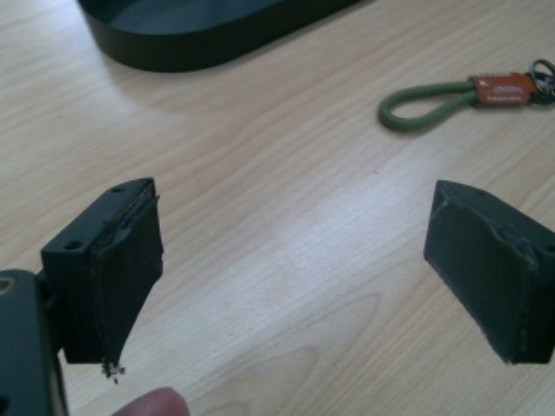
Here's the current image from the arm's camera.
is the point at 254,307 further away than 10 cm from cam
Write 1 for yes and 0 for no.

1

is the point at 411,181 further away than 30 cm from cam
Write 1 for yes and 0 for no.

0

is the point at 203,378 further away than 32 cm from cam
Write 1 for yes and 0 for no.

0

